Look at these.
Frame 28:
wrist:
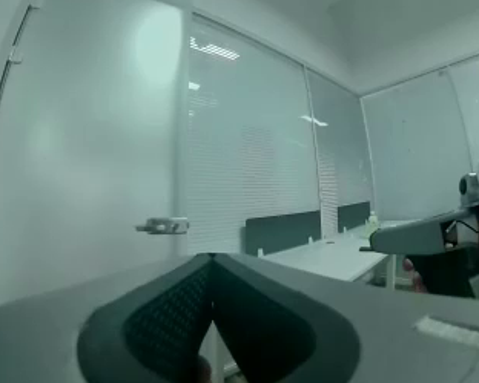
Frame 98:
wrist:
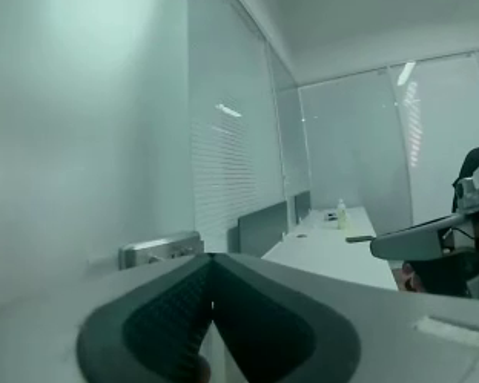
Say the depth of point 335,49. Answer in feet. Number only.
8
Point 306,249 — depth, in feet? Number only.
4
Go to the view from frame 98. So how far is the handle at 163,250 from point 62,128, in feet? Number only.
1
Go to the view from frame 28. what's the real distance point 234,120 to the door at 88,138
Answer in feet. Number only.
3
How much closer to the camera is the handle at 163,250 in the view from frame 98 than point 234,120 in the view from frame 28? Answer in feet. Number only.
3
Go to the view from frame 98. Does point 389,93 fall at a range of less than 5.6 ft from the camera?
no
